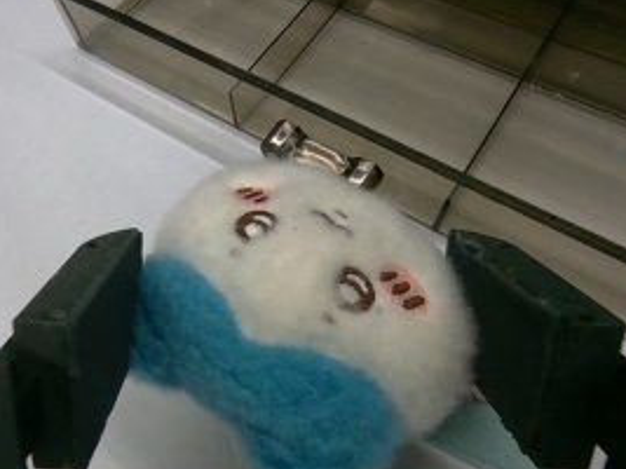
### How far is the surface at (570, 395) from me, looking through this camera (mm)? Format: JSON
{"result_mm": 68}

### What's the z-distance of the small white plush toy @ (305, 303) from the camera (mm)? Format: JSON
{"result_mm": 70}

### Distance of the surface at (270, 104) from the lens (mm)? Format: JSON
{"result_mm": 145}

